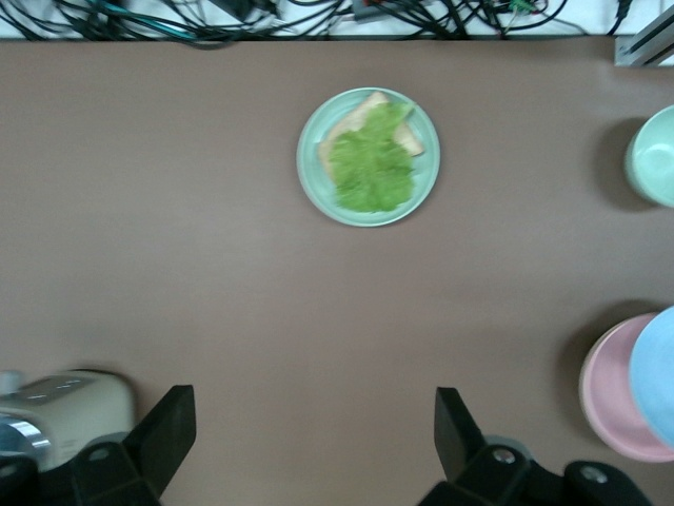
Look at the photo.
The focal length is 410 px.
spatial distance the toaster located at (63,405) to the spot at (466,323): 54.6 centimetres
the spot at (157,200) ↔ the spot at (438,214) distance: 42.7 centimetres
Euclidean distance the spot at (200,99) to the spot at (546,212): 54.0 centimetres
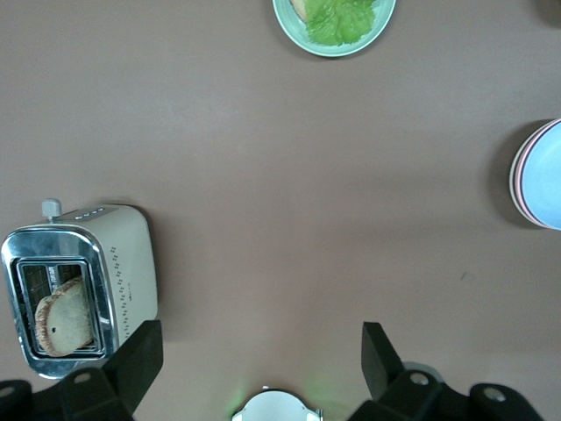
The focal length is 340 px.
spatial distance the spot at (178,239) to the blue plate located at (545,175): 67.2 centimetres
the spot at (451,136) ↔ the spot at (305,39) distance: 30.5 centimetres
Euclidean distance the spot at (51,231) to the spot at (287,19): 48.2 centimetres
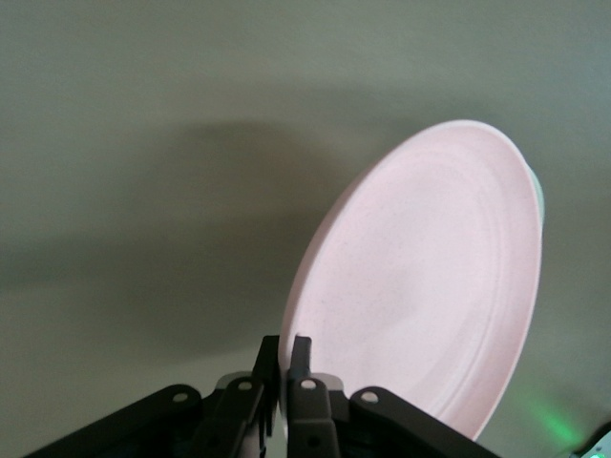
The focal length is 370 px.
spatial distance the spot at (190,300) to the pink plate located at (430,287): 18.9 centimetres
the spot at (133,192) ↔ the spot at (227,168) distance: 6.8 centimetres
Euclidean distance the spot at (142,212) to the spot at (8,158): 8.3 centimetres
